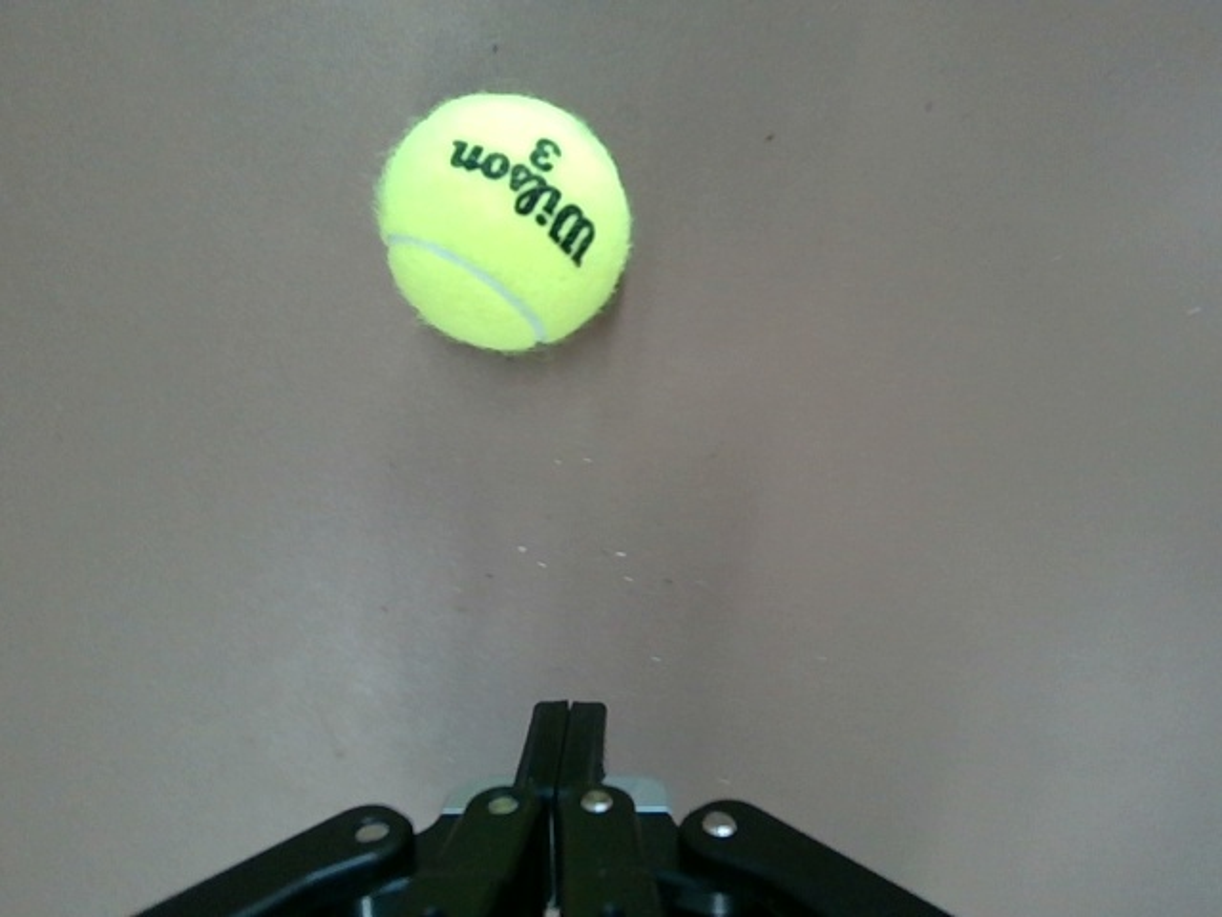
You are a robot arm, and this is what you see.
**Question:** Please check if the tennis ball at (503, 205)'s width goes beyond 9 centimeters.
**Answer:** Nope.

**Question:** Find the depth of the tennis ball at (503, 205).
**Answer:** 17.5 centimeters.

